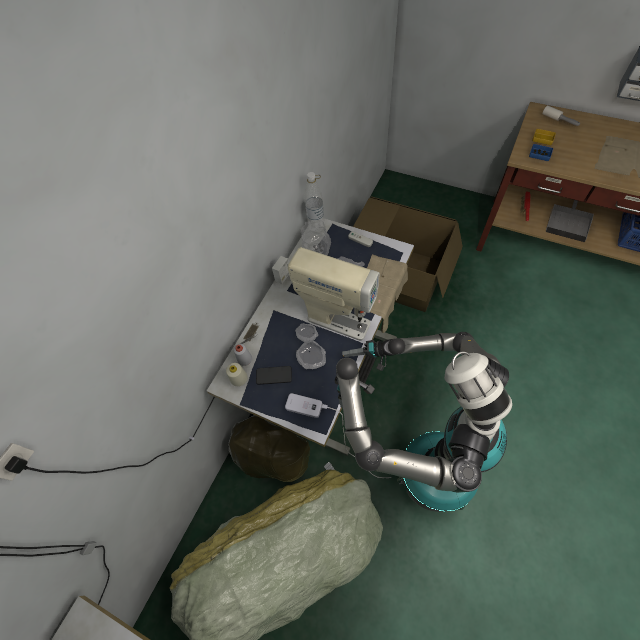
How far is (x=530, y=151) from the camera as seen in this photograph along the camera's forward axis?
2.41 meters

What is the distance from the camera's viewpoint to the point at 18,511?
1165mm

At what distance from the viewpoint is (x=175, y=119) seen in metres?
1.20

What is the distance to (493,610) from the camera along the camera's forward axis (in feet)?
6.64

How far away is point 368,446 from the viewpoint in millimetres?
1252

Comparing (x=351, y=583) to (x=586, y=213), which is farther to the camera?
(x=586, y=213)

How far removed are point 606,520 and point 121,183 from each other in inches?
104.71

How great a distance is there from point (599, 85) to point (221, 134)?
2.30m

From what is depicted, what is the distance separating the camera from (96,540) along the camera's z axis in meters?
1.55

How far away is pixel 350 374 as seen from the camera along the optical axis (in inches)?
50.58

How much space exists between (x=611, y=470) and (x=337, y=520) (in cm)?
153.3

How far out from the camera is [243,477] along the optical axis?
2.41 meters

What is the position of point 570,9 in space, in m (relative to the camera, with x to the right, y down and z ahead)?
(1.307, -1.621, 2.206)

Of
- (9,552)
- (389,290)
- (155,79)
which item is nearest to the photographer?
(155,79)

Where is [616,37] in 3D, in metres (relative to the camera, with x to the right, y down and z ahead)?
(1.556, -1.483, 2.218)

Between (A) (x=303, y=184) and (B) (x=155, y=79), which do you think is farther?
(A) (x=303, y=184)

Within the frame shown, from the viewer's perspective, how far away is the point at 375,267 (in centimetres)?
214.9

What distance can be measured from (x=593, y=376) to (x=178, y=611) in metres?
2.55

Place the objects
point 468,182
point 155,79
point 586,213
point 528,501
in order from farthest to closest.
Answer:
point 468,182 > point 586,213 > point 528,501 > point 155,79

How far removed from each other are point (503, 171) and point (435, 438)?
84.44 inches

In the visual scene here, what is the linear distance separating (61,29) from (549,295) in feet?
9.59

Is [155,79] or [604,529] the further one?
[604,529]

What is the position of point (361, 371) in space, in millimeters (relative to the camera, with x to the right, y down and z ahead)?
(248, 308, 2525)
